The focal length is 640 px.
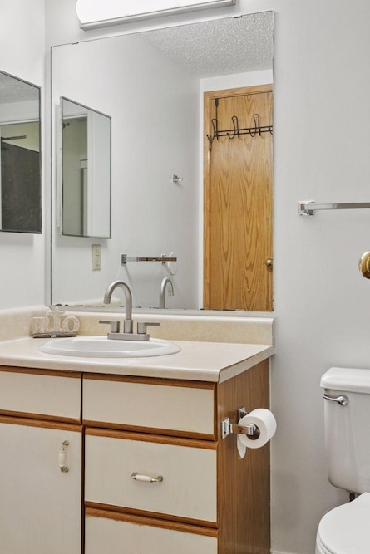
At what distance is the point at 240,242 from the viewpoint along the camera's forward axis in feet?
7.89

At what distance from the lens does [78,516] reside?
6.55ft

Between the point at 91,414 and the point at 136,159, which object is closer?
the point at 91,414

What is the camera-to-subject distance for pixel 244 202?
2399 millimetres

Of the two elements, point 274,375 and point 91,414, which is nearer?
point 91,414

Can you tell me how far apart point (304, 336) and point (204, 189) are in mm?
664

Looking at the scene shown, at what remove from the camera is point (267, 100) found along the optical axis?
2369 millimetres

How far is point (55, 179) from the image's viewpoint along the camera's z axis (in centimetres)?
272

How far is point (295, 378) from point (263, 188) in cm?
71

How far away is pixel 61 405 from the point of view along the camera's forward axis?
2033mm

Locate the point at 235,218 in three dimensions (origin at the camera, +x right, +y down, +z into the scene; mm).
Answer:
(189, -218, 2407)

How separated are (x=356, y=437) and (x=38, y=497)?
1027mm

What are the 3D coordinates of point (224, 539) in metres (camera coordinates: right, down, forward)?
(0.11, 0.75, 1.86)

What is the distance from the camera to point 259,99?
93.4 inches

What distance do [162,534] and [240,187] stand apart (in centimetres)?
124

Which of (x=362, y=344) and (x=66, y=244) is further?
(x=66, y=244)

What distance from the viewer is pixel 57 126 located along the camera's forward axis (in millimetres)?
2711

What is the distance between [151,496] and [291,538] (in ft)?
2.42

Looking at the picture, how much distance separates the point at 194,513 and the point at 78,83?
177cm

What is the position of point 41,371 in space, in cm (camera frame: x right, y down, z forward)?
(-46, 31, 206)

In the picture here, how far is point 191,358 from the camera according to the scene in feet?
6.71
